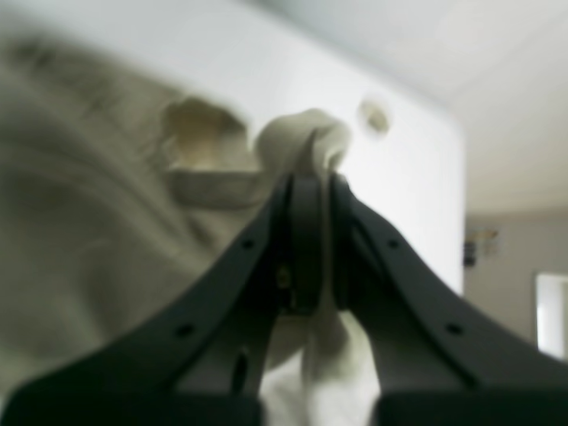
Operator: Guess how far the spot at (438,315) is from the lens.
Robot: Somewhere near 5.9 cm.
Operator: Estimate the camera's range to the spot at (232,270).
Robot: That's 7.8 cm.
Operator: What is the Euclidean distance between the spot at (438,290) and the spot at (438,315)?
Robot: Approximately 0.8 cm.
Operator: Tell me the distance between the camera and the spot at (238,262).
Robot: Looks like 8.1 cm.
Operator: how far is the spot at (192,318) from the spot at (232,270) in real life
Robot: About 1.6 cm apart.
